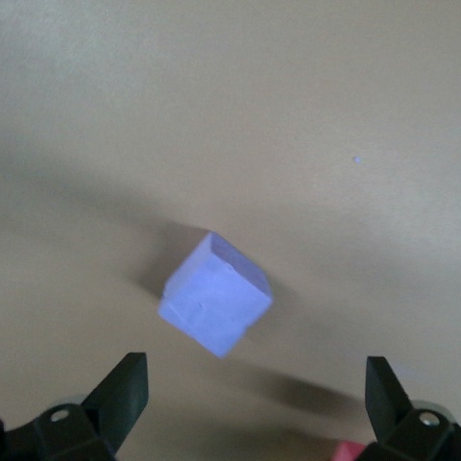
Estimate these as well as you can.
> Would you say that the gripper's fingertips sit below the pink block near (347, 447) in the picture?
no
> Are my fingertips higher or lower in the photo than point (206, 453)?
higher
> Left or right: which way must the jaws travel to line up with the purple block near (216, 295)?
left
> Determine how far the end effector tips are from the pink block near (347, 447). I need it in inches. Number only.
10.8
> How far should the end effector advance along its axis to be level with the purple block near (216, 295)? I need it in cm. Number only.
9.9
